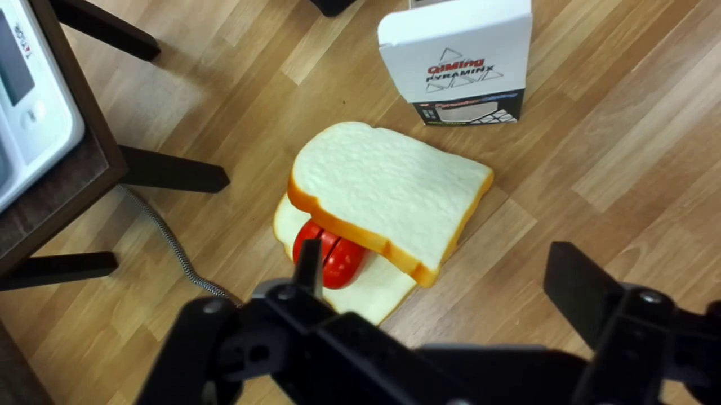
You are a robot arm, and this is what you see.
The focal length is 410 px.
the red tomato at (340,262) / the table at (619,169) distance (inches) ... 8.3
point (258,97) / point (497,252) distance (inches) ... 10.0
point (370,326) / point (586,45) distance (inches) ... 12.0
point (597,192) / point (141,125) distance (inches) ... 16.9
